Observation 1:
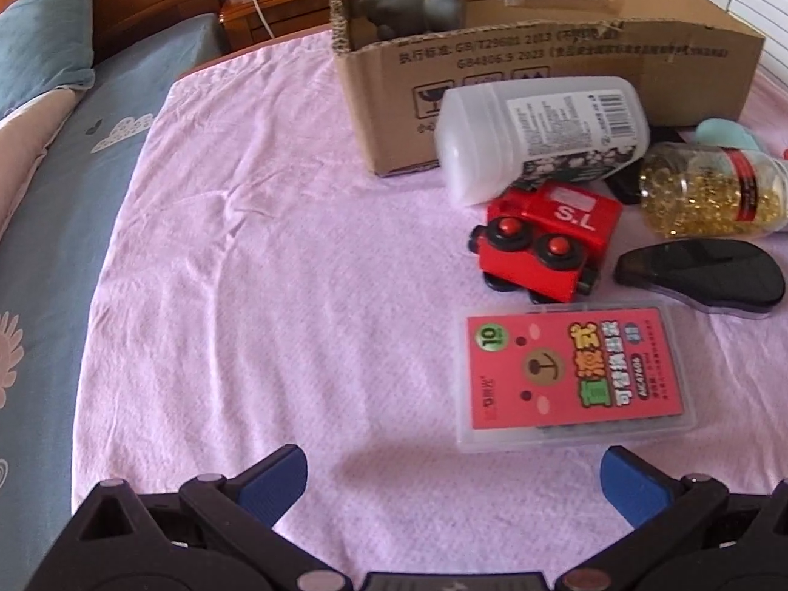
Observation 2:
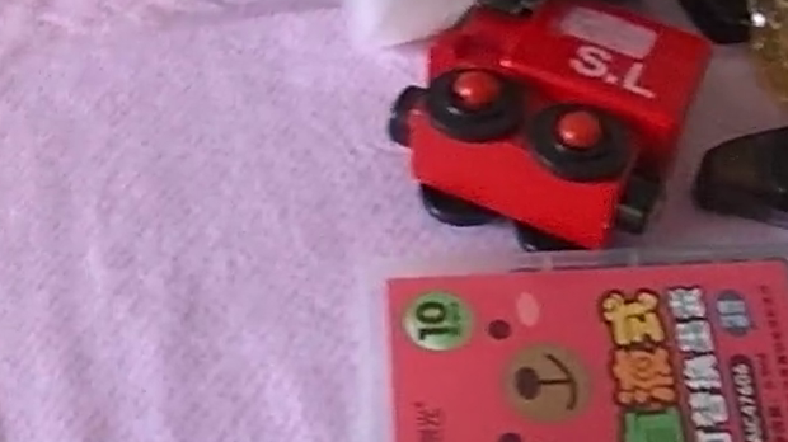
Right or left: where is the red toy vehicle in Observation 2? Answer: right
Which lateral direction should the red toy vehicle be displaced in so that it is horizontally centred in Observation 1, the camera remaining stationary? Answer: left
